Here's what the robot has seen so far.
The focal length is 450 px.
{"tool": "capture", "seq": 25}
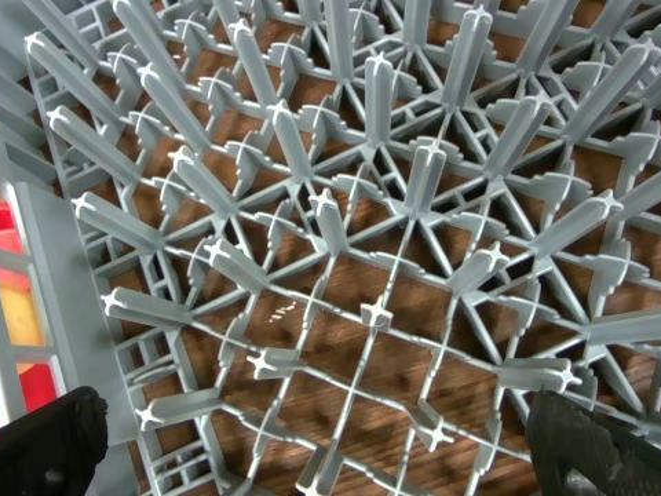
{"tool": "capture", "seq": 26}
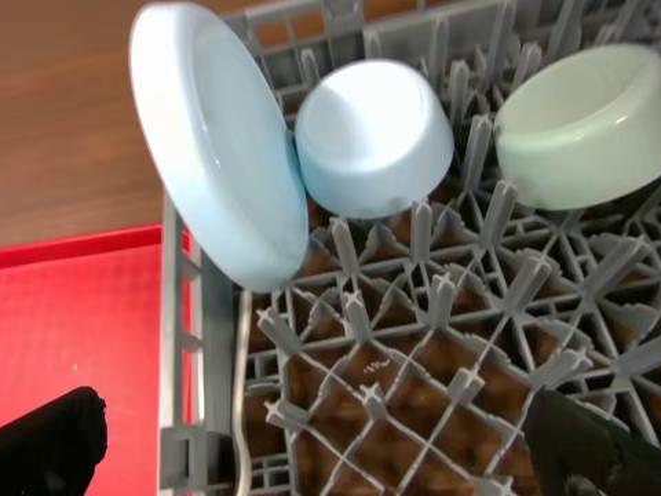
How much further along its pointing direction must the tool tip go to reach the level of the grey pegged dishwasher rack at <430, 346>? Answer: 19.3 cm
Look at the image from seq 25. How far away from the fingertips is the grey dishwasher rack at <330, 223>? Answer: 13.2 cm
